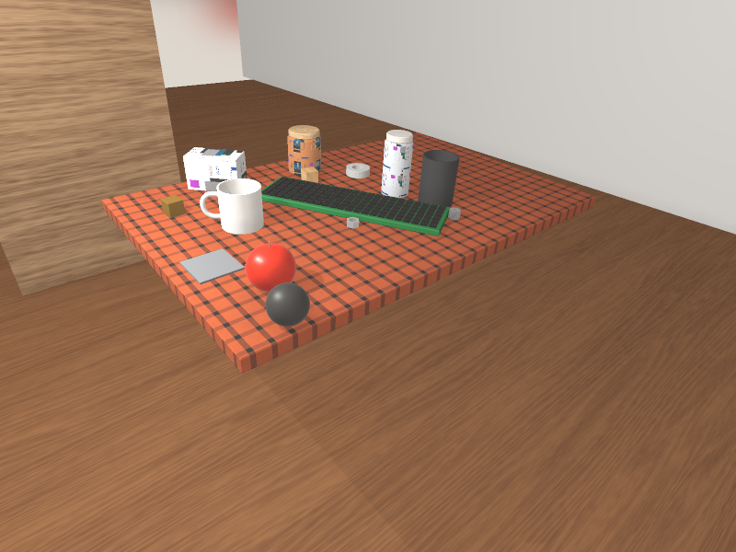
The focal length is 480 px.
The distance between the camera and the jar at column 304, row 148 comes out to 3.9 ft.
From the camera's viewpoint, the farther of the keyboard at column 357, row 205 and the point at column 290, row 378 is the point at column 290, row 378.
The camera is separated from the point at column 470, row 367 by 5.4 ft.
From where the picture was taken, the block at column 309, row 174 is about 3.9 ft away.
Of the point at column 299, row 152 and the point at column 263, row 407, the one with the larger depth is the point at column 263, row 407.
